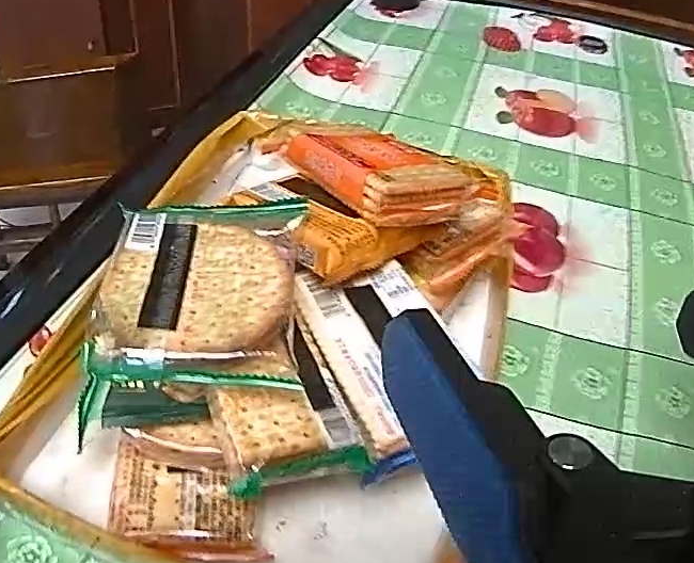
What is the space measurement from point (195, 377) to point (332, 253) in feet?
0.272

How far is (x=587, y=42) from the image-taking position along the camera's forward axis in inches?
25.92

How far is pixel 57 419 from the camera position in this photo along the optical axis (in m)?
0.276

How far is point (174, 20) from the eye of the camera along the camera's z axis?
148.7 centimetres

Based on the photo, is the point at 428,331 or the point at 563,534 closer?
the point at 563,534

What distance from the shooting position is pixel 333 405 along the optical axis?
0.240 metres

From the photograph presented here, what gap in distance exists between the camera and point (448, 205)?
29.9cm

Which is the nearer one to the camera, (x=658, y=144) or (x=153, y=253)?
(x=153, y=253)

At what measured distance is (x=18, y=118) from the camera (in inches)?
38.21

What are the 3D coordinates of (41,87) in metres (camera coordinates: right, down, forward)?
(-0.543, -0.341, 1.047)

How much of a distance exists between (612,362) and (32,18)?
1600 millimetres

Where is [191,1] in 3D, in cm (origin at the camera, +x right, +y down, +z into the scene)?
(-36.6, -68.4, 147.3)

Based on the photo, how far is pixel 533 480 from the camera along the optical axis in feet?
0.268

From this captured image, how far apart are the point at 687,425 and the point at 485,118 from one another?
1.002 ft

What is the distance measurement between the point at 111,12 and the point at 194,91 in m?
0.319

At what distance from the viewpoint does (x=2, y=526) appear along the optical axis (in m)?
0.241

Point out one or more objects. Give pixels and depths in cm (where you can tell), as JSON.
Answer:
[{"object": "table", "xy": [620, 124], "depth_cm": 53.2}, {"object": "round cracker pack", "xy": [194, 289], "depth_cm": 24.4}, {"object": "yellow-rimmed tray", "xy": [24, 492]}]

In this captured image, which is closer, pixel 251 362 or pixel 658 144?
pixel 251 362
